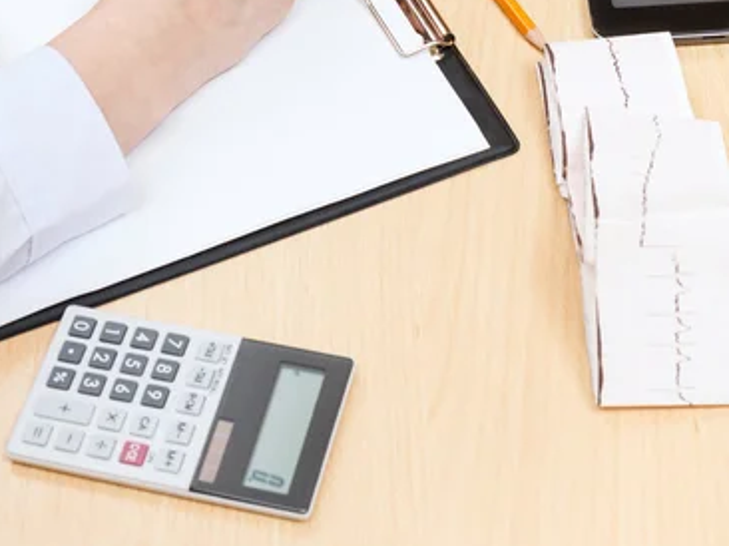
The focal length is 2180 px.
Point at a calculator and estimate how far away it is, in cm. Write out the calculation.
Location: (184, 413)
Edge pixels: (32, 393), (335, 429)
Apparent span = √((335 - 32)² + (429 - 393)²) = 305 px
Physical span ≈ 13.0 cm
Distance = focal length × physical span / apparent span = 2180 × 13.0 / 305 = 92.9 cm
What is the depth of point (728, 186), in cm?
96.3
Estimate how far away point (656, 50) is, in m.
1.02
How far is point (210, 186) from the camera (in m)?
1.01
